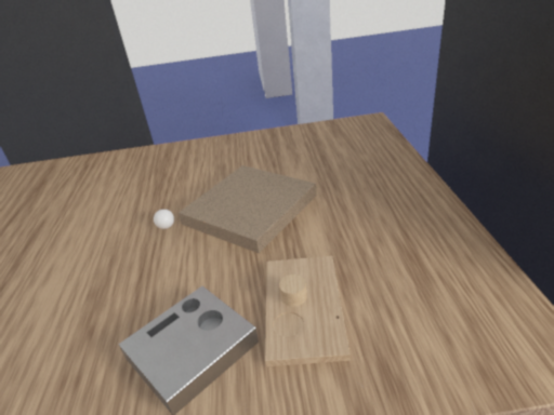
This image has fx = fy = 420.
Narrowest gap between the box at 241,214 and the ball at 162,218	12 millimeters
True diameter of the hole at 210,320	37 millimeters
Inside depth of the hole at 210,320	16 millimeters
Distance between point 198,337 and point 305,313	158 millimeters
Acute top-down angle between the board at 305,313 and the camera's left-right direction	89°
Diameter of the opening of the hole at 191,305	28 millimeters
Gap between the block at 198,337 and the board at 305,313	11 millimeters
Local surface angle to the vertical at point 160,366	90°
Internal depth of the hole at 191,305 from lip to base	18 millimeters
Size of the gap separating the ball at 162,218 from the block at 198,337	222 millimeters
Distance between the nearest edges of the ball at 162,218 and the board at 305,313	238 millimeters
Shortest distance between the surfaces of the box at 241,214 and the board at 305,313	40 millimeters
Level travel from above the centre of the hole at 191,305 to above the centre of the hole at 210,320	45 millimeters
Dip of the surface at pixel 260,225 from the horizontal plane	0°
